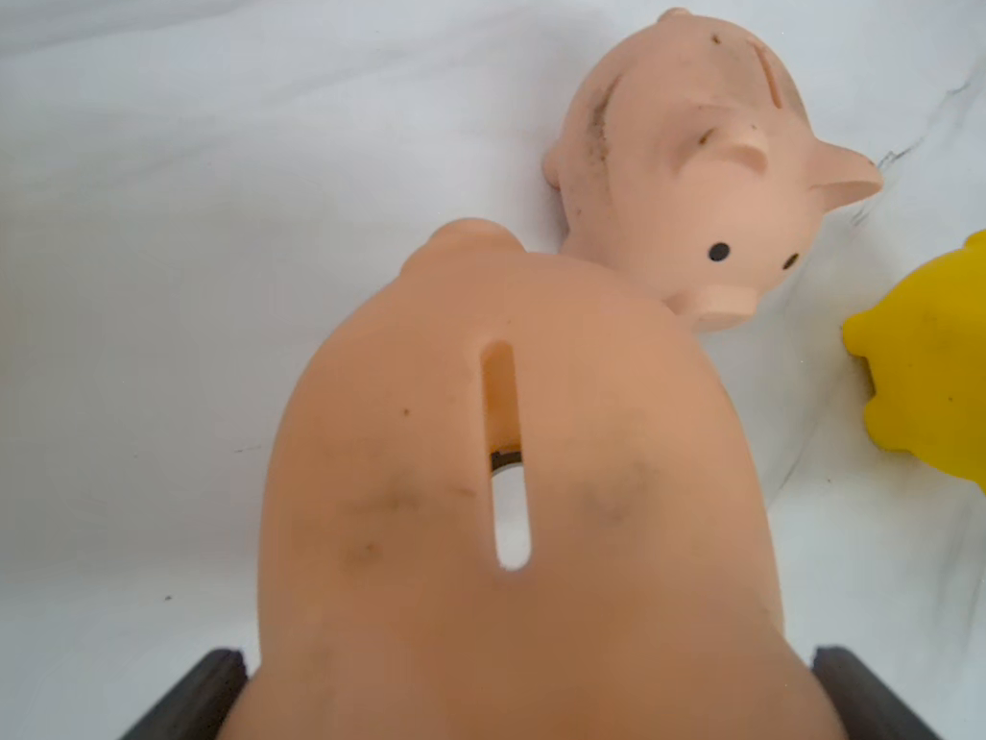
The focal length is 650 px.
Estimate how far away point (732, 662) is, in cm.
8.0
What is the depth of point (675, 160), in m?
0.220
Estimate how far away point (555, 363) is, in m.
0.096
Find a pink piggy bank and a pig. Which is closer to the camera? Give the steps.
Pink piggy bank: at (687, 162), depth ≈ 21.5 cm
Pig: at (585, 700), depth ≈ 8.0 cm
Depths: 8.0 < 21.5
Closer to the camera: pig
